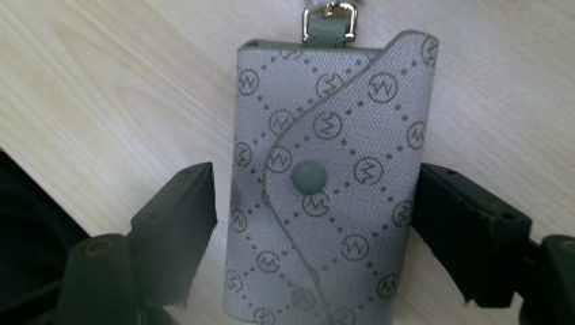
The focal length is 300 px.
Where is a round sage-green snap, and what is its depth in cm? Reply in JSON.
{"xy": [308, 178], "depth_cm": 8.8}
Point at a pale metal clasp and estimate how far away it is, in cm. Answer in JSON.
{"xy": [351, 19], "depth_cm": 9.9}
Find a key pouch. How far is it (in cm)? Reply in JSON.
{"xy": [326, 183], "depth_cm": 8.9}
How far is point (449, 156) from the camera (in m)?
0.10
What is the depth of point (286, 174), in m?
0.09
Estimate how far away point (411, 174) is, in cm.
8.9
